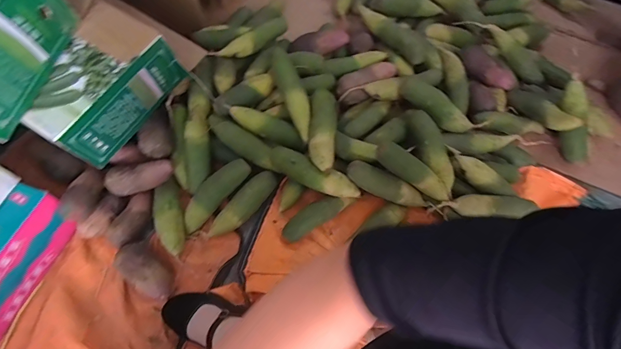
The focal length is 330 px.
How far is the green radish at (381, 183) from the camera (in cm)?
75.1
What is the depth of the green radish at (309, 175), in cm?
75.7
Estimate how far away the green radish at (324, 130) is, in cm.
76.0
